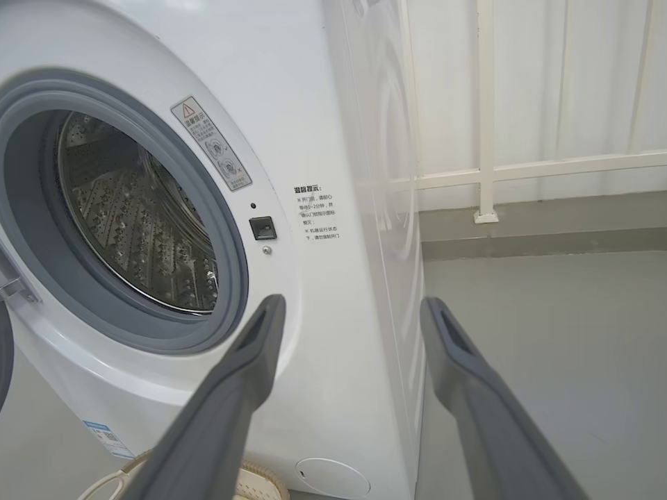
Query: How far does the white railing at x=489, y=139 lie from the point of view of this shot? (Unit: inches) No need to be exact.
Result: ~37 in.
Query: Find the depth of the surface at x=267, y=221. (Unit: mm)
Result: ~304 mm.
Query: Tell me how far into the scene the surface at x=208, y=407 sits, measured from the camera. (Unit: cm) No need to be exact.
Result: ~7 cm.
